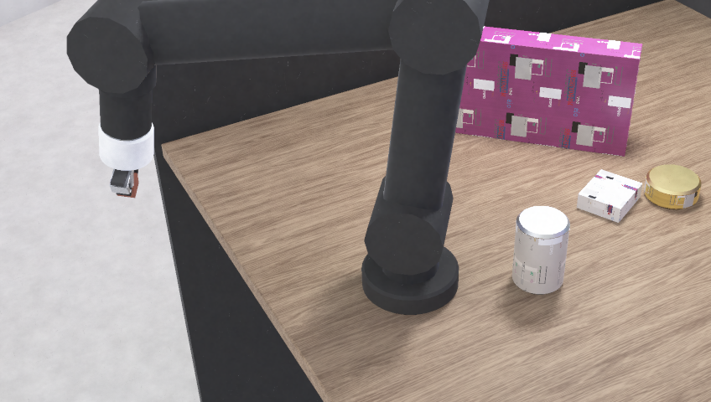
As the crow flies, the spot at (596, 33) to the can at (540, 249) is 2.8 feet.
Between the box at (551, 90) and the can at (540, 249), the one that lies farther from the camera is the box.
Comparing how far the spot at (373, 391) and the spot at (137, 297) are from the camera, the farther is the spot at (137, 297).
